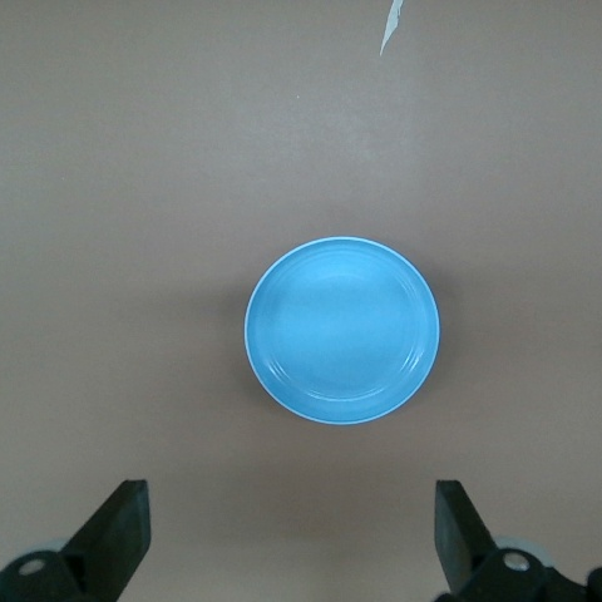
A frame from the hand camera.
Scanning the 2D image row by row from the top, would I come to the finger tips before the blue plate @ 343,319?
No.
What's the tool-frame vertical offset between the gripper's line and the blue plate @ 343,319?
Up by 0.018m.
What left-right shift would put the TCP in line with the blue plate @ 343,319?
Right by 0.030m.
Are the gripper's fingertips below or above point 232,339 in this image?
Below.
